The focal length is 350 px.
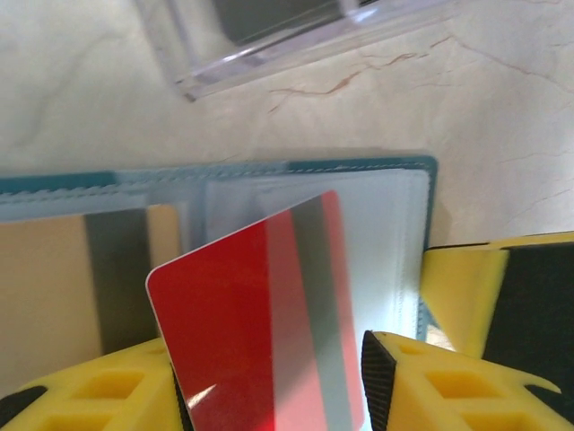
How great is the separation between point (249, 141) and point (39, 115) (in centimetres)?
4.6

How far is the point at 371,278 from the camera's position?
0.123 meters

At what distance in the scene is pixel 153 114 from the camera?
0.081 meters

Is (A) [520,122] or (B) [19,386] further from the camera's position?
(A) [520,122]

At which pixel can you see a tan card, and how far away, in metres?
(45, 287), 0.075 metres

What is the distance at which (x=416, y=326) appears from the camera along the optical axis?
5.43 inches

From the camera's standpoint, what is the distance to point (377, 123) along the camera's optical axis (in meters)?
0.110

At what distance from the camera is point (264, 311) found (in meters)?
0.084

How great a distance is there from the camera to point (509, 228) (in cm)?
15.3

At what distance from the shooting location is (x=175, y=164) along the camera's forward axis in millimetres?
86

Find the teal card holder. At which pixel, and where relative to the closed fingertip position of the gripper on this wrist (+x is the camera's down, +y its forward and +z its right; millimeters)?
(359, 168), offset (-50, 17, 23)

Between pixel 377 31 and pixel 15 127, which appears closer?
pixel 15 127

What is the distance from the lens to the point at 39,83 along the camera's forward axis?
7.1 cm

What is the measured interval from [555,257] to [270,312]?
0.069 m

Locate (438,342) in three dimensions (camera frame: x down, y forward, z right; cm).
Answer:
(5.3, 14.6, 6.5)

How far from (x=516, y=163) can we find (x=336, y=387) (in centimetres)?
11.6

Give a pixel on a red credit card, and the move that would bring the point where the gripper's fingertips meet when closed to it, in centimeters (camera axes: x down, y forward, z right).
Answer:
(233, 332), offset (-1.0, -1.5, -1.1)

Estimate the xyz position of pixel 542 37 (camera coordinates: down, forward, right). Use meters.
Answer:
(-0.069, 0.135, 0.101)

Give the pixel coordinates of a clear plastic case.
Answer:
[296,36]

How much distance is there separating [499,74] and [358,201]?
75 millimetres

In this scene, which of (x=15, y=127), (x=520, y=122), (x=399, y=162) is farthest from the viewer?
(x=520, y=122)
